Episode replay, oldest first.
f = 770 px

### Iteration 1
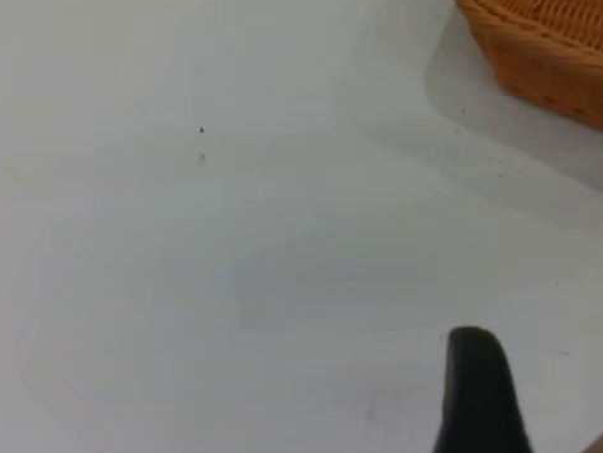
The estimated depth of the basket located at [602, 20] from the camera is 505 millimetres.
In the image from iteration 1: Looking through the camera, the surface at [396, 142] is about 491 millimetres away.

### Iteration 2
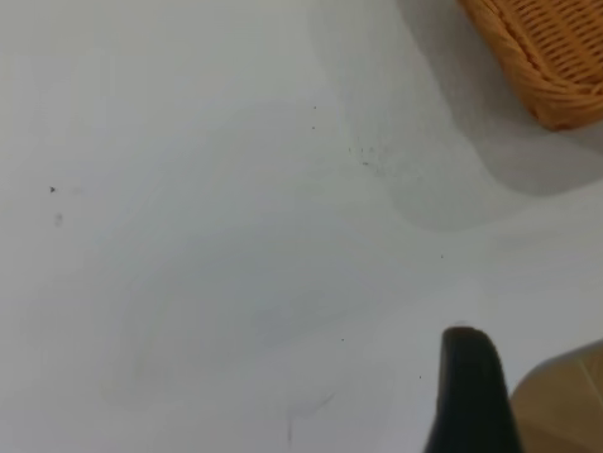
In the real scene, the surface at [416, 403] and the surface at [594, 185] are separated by 169 millimetres, point to point.
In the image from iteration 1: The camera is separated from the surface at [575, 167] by 470 millimetres.
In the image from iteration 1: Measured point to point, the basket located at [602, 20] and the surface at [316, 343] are 287 millimetres apart.
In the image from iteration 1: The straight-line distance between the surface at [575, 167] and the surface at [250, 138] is 206 millimetres.
